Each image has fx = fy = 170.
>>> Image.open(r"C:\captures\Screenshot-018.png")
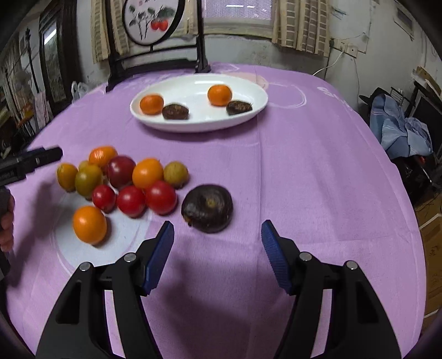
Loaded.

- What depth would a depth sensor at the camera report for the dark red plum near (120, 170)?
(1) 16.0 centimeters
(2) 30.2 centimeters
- 1
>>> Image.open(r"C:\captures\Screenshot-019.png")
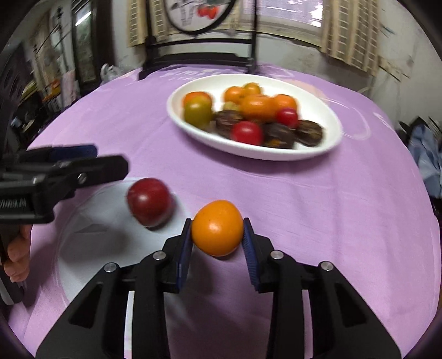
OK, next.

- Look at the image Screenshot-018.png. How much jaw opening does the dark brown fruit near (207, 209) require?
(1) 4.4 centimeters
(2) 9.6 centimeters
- 1
